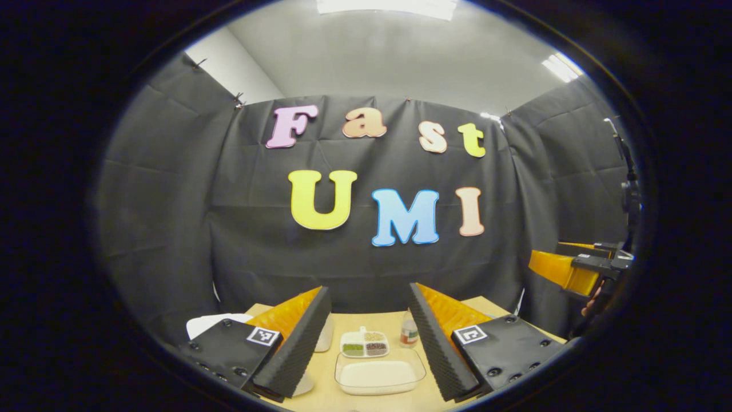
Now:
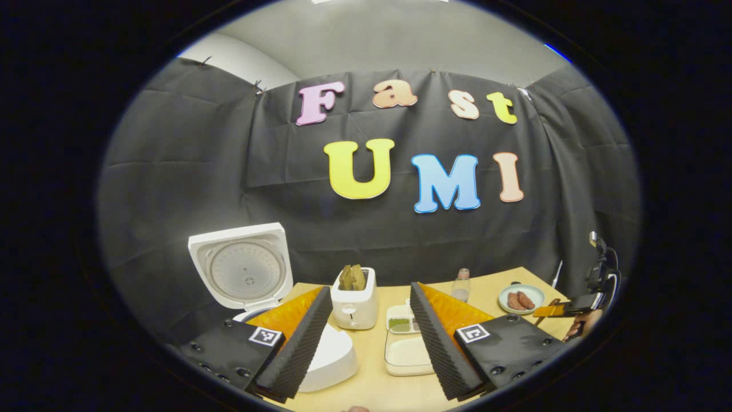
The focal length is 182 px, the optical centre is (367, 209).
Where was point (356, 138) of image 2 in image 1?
[321, 168]
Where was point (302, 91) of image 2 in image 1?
[277, 112]
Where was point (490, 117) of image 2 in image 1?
[458, 150]
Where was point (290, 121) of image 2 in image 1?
[260, 141]
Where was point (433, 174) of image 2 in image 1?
[393, 209]
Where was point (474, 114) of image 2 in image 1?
[442, 148]
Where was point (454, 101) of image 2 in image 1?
[424, 133]
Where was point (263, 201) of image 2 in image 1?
[225, 222]
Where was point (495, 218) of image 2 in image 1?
[453, 251]
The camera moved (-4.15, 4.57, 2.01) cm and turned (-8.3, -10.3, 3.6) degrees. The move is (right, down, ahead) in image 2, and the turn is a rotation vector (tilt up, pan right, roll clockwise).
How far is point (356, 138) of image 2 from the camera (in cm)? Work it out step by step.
In image 1: (321, 168)
Lens distortion: too large to triangulate
Depth by eye ~ 87.1 cm
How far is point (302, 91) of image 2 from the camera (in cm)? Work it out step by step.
In image 1: (277, 112)
Lens distortion: too large to triangulate
Depth by eye ~ 85.6 cm
